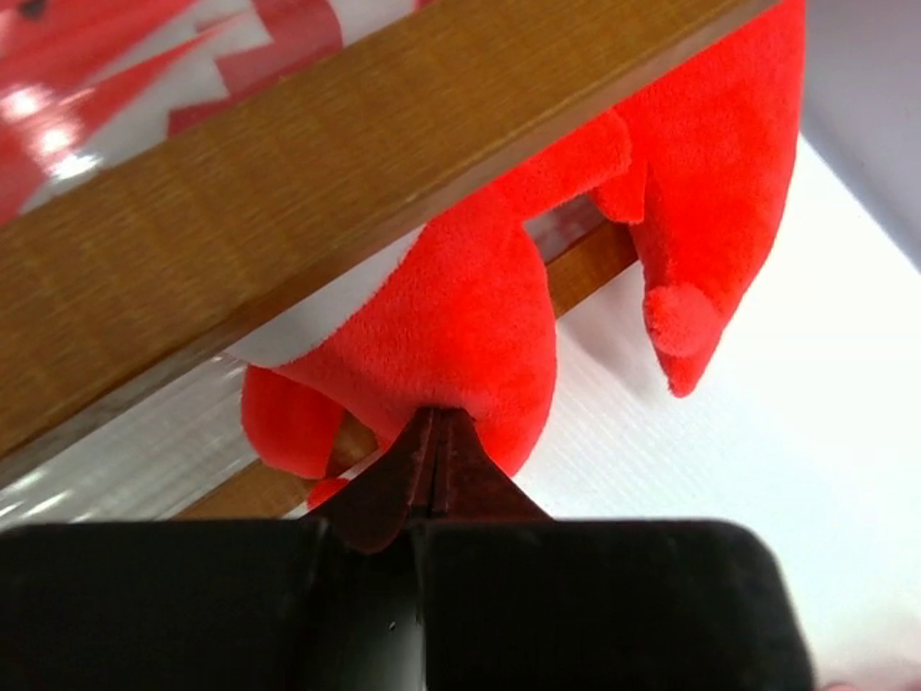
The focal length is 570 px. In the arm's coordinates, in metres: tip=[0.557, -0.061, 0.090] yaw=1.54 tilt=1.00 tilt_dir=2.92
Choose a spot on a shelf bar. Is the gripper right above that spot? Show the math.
Shelf bar: pixel (288, 202)
Where the gripper would land: (397, 410)
Error right in the image ~ -0.038 m
Error up in the image ~ 0.026 m
Image right, in the arm's axes = (cos(yaw), sin(yaw)) = (cos(1.54), sin(1.54)) = (0.031, 1.000)
Image up, in the arm's axes = (-sin(yaw), cos(yaw)) = (-1.000, 0.031)
Move = error right * image right + error up * image up = -0.038 * (0.031, 1.000) + 0.026 * (-1.000, 0.031) = (-0.027, -0.037) m
Target = tip + move = (0.557, -0.061) + (-0.027, -0.037) = (0.530, -0.098) m
Length of the move = sqrt((-0.027)**2 + (-0.037)**2) = 0.046 m
Lined up (within 0.02 m)? 0.046 >= 0.02, so no
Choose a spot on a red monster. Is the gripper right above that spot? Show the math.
Red monster: pixel (461, 317)
Where the gripper would land: (397, 410)
Error right in the image ~ -0.002 m
Error up in the image ~ 0.023 m
Image right, in the arm's axes = (cos(yaw), sin(yaw)) = (cos(1.54), sin(1.54)) = (0.031, 1.000)
Image up, in the arm's axes = (-sin(yaw), cos(yaw)) = (-1.000, 0.031)
Move = error right * image right + error up * image up = -0.002 * (0.031, 1.000) + 0.023 * (-1.000, 0.031) = (-0.023, -0.001) m
Target = tip + move = (0.557, -0.061) + (-0.023, -0.001) = (0.534, -0.062) m
Length of the move = sqrt((-0.023)**2 + (-0.001)**2) = 0.023 m
Lined up (within 0.02 m)? 0.023 >= 0.02, so no
